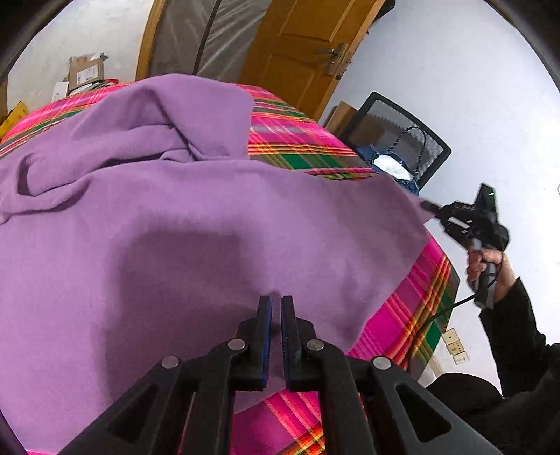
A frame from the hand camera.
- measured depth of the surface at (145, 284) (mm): 115
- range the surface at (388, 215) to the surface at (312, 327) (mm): 221
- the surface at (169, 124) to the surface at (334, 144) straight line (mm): 322
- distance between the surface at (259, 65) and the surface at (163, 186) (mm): 1520
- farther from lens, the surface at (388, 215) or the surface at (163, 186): surface at (388, 215)
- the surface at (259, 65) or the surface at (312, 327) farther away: surface at (259, 65)
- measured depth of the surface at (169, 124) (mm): 171
